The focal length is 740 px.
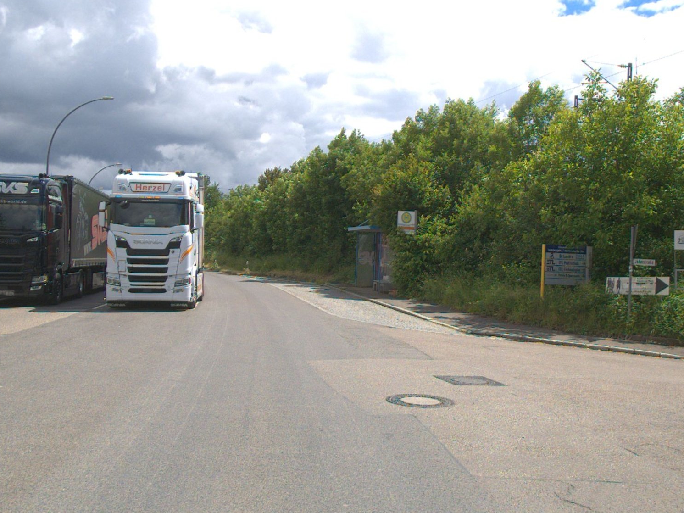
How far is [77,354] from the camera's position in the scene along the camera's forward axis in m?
11.6

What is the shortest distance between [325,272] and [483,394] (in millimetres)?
40837

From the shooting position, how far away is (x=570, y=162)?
2273 centimetres

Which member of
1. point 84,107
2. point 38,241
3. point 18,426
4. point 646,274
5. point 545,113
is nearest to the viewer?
point 18,426

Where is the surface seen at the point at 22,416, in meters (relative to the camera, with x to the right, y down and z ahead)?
(-3.05, 1.46, 7.07)

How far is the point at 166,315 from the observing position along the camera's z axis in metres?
19.4

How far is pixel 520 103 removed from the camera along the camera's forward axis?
1015 inches

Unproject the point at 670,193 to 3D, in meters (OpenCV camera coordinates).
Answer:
(8.95, -1.64, 20.21)

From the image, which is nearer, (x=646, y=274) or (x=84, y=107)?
(x=646, y=274)

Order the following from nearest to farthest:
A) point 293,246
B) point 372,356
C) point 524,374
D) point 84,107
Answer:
point 524,374, point 372,356, point 84,107, point 293,246

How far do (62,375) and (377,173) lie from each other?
3056 cm

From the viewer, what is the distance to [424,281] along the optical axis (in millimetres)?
29607

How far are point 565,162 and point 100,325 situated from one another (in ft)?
47.2

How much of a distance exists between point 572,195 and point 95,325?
13.2 m

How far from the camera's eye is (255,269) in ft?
204

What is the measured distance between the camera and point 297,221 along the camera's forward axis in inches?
2167

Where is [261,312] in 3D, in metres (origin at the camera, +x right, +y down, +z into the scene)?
(-2.30, 1.54, 21.21)

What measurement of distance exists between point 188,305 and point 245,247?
52.0 m

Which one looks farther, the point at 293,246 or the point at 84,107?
the point at 293,246

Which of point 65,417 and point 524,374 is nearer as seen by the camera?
point 65,417

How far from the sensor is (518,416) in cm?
773

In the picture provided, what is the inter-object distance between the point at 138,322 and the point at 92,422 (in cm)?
1087

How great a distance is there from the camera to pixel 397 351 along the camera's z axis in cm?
1313
